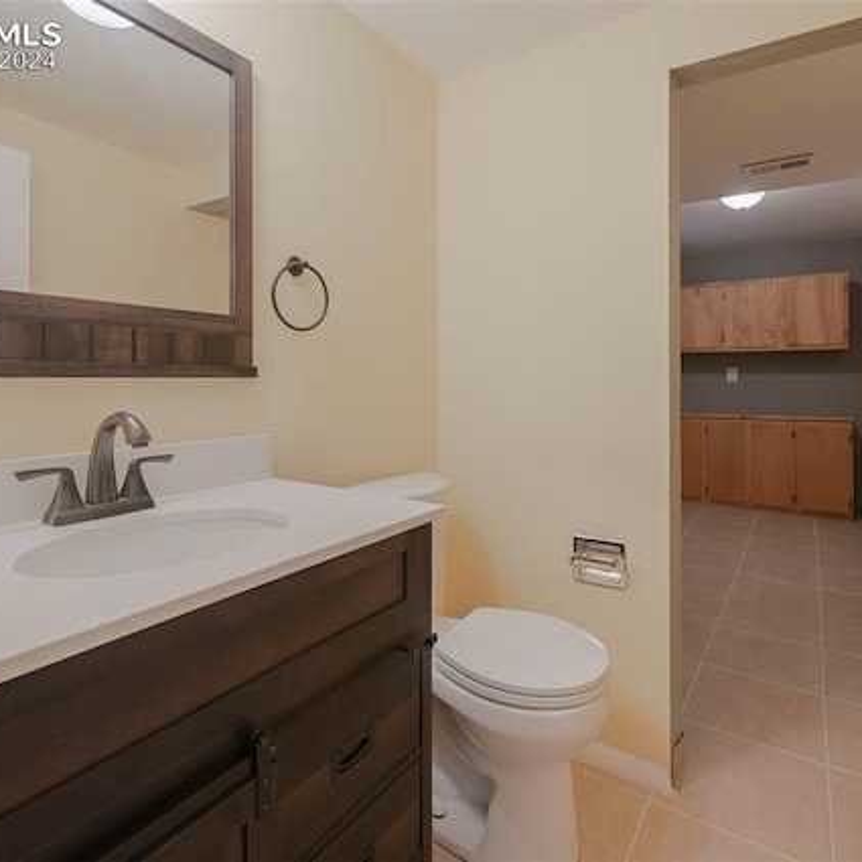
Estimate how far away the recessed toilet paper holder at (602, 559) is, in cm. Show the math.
Edges: (570, 562), (626, 562)
Physical size ≈ 17.3 cm
Size in the image = 626 - 570 = 56 px
Focal length ≈ 570 px
Distance = focal length · physical size / size in the image = 570 · 17.3 / 56 = 176.1 cm
